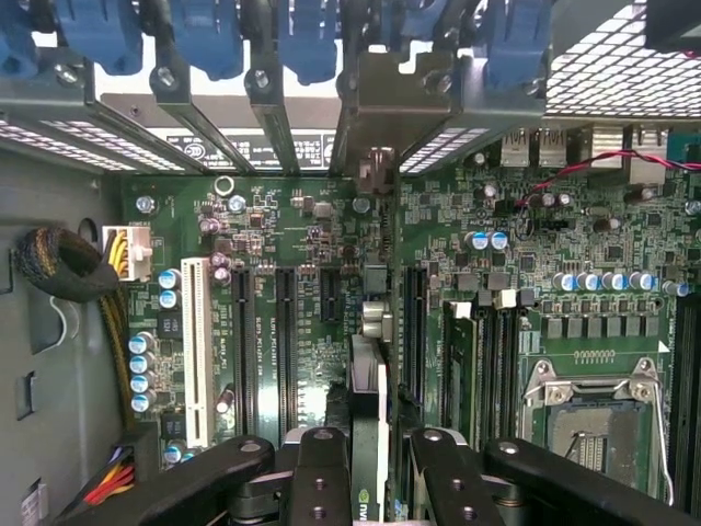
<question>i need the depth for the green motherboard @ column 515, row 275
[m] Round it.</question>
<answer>Around 0.21 m.</answer>
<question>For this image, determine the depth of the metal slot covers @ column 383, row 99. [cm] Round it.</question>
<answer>Around 10 cm.</answer>
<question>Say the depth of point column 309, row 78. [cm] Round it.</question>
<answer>Around 9 cm.</answer>
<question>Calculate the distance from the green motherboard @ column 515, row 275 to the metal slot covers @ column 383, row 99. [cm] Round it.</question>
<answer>Around 14 cm.</answer>
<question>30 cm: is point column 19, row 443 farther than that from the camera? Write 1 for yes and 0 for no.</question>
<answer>0</answer>
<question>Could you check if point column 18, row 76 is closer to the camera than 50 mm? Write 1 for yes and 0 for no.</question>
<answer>0</answer>
